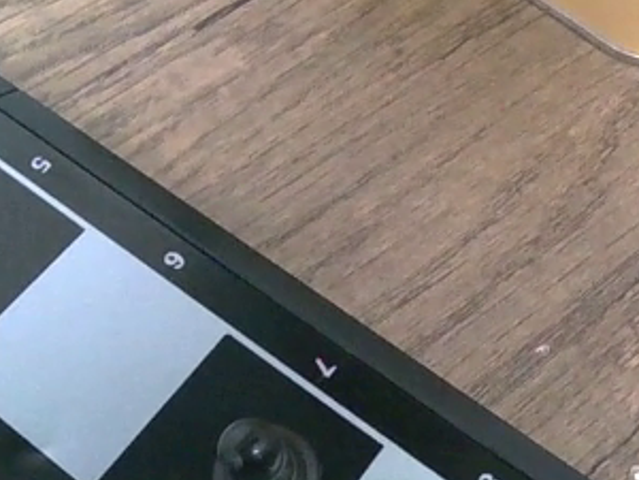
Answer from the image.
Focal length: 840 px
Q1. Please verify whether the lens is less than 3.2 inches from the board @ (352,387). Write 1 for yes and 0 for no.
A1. 0

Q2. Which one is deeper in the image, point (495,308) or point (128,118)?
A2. Point (128,118) is the farther one.

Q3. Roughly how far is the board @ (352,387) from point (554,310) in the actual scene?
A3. Just about 1.8 inches.

